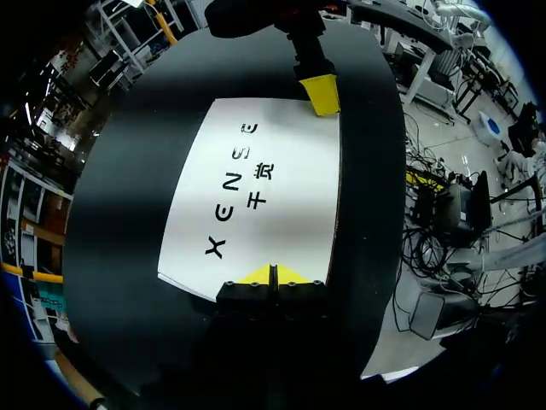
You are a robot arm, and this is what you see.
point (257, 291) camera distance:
8.0 cm
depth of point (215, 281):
11.2 cm
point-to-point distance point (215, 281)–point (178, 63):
49.4 cm
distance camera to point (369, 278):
14.2 cm
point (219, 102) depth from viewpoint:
17.9 cm
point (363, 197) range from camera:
16.5 cm
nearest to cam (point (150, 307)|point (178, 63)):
Point (150, 307)
